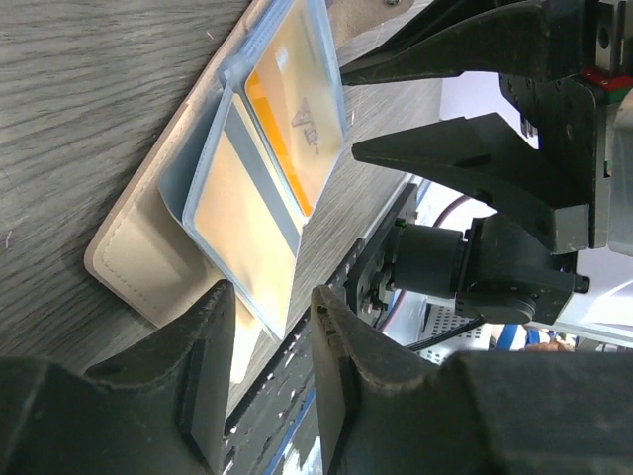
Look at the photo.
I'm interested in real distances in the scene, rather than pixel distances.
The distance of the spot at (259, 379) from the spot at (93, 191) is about 14.7 cm.
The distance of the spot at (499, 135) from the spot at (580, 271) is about 17.5 cm.
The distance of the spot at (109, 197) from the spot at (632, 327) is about 36.0 cm.
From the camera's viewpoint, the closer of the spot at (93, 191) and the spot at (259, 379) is the spot at (93, 191).
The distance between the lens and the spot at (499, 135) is 20.4 cm.
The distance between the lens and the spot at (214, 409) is 9.5 cm.
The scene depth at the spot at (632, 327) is 32.4 cm.
